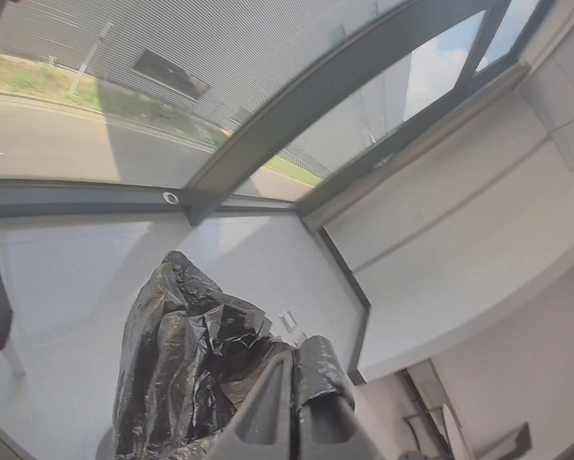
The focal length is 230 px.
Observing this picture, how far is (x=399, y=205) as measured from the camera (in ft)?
7.73

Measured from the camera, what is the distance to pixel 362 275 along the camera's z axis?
255.9cm

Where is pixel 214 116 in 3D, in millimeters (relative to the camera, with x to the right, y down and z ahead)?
(-272, -421, 782)

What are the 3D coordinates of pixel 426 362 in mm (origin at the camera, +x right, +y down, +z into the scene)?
(1550, 1465, 2058)

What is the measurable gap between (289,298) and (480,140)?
2576mm

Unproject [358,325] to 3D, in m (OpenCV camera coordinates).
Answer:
(0.708, 0.944, 2.115)

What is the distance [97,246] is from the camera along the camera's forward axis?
0.63 m

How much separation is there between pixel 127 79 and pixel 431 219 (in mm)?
2664

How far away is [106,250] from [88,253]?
6.3 cm

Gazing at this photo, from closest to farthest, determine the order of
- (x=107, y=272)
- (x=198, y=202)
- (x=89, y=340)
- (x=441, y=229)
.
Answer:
1. (x=89, y=340)
2. (x=107, y=272)
3. (x=198, y=202)
4. (x=441, y=229)

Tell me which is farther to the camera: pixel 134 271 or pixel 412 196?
pixel 412 196

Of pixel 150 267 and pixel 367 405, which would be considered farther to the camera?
pixel 367 405

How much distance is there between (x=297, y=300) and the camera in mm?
1491

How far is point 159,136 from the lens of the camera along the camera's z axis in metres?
0.70

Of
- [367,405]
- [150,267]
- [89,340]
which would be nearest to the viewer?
[89,340]

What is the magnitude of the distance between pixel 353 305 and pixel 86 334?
2.29 m

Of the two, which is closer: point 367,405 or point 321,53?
point 321,53

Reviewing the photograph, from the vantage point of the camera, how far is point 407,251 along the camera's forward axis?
7.690 feet

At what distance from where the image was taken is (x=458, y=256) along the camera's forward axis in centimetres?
210.3

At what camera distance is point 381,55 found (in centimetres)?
68.2

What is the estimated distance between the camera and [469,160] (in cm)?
200.6

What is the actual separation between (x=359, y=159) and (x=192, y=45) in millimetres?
1974

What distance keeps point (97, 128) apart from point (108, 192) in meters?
0.26
